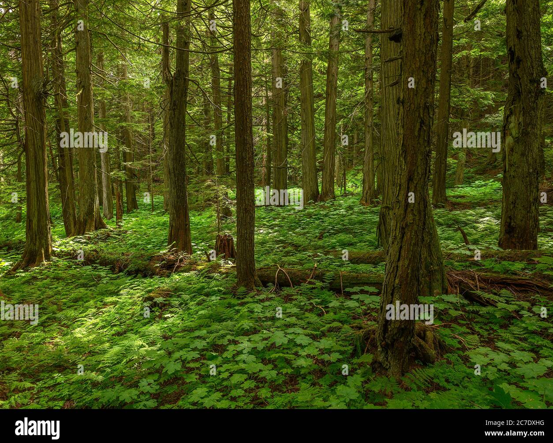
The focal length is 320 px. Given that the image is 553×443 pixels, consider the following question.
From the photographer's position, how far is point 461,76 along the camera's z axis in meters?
18.4

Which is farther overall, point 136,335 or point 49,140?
point 49,140

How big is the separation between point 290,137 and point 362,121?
723cm

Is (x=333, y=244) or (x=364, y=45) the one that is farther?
(x=364, y=45)

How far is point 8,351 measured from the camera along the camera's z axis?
4.85 meters

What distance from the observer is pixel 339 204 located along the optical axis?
44.6 ft

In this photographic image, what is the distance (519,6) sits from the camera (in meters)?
5.81

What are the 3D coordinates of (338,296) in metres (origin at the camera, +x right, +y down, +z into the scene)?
(1.04, 1.27, 5.40)

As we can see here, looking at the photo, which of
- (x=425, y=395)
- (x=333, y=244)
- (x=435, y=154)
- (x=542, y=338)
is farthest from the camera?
(x=435, y=154)

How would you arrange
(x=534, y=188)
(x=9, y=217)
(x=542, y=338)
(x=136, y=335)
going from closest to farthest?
(x=542, y=338) < (x=136, y=335) < (x=534, y=188) < (x=9, y=217)

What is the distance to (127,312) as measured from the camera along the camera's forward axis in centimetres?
588

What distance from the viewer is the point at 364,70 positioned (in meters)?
13.9

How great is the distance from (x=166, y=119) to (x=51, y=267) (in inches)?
246

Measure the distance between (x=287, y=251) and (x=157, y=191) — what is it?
54.6 feet

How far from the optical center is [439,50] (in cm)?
1337

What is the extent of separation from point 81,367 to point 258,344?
230 centimetres

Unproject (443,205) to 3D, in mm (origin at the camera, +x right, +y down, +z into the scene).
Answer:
(6018, -589, 11436)

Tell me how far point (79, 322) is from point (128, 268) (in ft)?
8.31

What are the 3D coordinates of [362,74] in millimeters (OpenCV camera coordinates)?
(4396, -7501, 16233)

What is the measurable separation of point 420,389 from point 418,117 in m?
2.60

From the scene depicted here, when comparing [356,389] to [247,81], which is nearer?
[356,389]

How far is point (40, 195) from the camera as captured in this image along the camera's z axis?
8950 millimetres

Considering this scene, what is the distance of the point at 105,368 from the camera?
4149 millimetres
